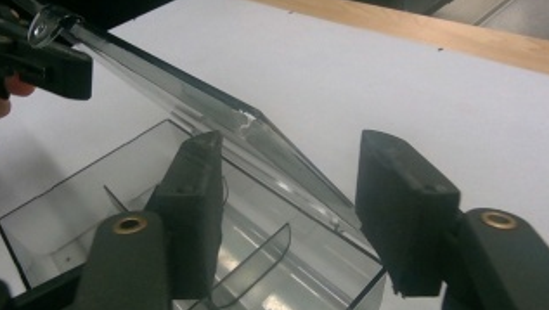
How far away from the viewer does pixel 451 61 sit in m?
0.354

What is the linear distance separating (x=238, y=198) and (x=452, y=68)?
9.16 inches

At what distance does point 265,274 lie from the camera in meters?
0.212

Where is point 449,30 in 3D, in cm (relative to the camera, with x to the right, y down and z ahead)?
(20.1, -14.4, 44.1)

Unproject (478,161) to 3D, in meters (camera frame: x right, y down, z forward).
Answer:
(0.139, 0.005, 0.259)

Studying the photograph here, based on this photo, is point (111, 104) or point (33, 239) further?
point (111, 104)

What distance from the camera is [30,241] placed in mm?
230

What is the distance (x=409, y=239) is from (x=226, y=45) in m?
0.401

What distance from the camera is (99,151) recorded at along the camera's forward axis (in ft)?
1.057

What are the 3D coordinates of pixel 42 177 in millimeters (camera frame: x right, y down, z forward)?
(-193, 19, 305)

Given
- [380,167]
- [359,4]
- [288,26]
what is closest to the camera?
[380,167]

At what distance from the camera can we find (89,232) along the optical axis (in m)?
0.253

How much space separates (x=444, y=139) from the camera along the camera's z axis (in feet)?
0.915

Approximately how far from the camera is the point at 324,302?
197 millimetres

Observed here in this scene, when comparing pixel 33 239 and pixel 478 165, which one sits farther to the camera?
pixel 478 165

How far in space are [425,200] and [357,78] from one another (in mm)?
295

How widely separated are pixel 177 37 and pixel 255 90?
0.181 metres

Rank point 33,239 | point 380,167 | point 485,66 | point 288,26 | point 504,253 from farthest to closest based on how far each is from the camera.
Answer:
point 288,26, point 485,66, point 33,239, point 380,167, point 504,253

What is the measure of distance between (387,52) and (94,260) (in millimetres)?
371

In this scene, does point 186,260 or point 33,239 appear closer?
point 186,260

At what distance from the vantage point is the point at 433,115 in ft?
0.989

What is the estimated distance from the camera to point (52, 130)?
35.5 centimetres

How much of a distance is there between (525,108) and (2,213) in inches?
16.08
